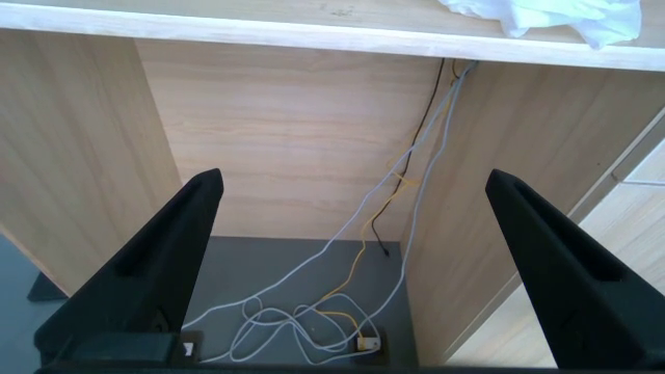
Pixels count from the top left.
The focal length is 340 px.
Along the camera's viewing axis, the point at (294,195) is 113.1 cm out.
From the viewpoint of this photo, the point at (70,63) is 59.8 cm away.
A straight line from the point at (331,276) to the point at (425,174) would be 46.2 cm long.
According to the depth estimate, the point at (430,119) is 90.6 cm from the camera.
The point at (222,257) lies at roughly 122.3 cm from the camera.
